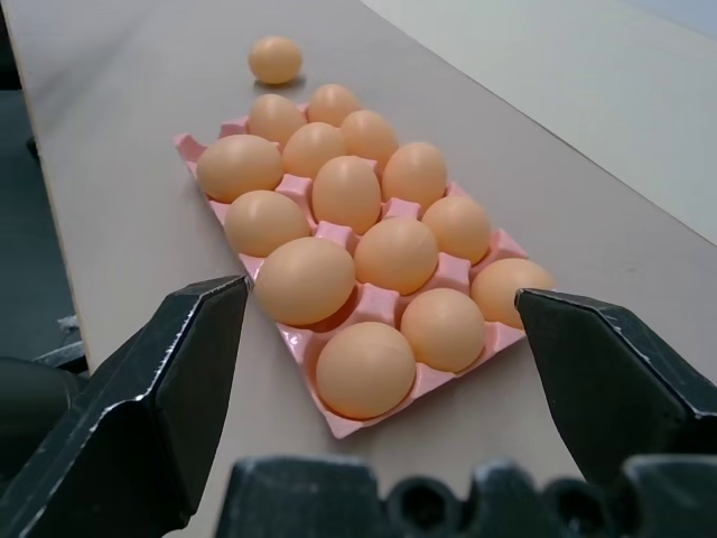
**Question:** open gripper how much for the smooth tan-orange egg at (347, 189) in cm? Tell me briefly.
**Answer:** Roughly 4.0 cm.

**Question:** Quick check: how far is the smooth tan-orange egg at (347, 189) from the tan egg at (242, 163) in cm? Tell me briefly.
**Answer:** roughly 6.4 cm

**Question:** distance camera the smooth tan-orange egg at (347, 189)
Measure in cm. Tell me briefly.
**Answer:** The smooth tan-orange egg at (347, 189) sits about 24.5 cm away.

